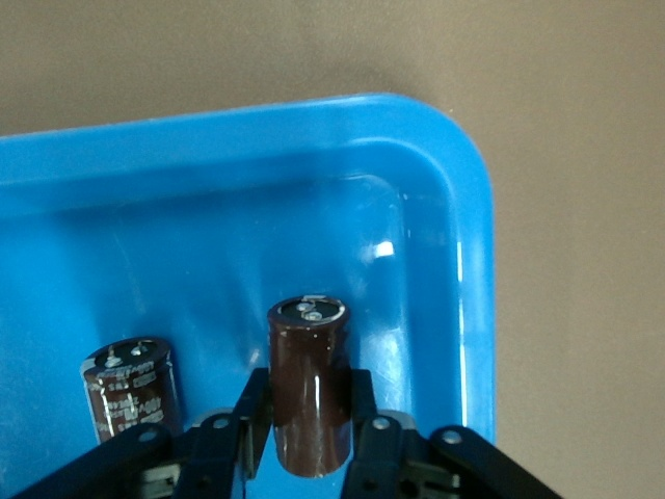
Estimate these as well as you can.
How long is the dark brown capacitor seen at (x=310, y=390) please (centimeters)? Roughly is fine. Just the number.
6
Determine whether the dark brown capacitor seen at (x=310, y=390) is narrower than 5 cm.
yes
